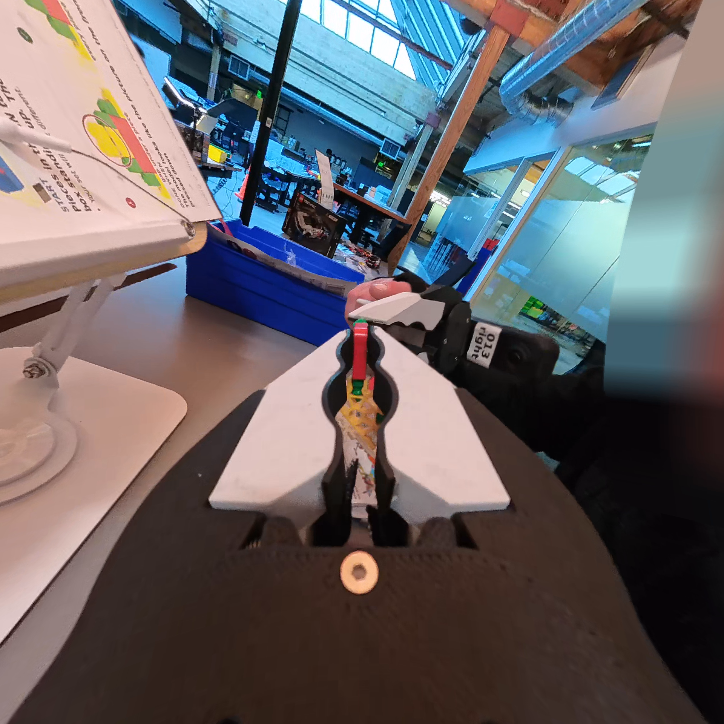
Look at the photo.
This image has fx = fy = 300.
The distance of the spot at column 225, row 239 from the blue bin at column 266, row 286 is about 8.4 centimetres.
In camera coordinates, the spot at column 372, row 336 has a depth of 12.2 centimetres.
The real-world distance between the spot at column 372, row 336 and the spot at column 180, row 98 is approximately 326.9 centimetres.
Measured from the camera, the blue bin at column 266, row 286 is 47.1 centimetres away.
Measured from the camera, the farther of the spot at column 56, row 485 and the spot at column 508, row 2 is the spot at column 508, row 2.
The camera is separated from the spot at column 225, row 239 by 43.6 centimetres.
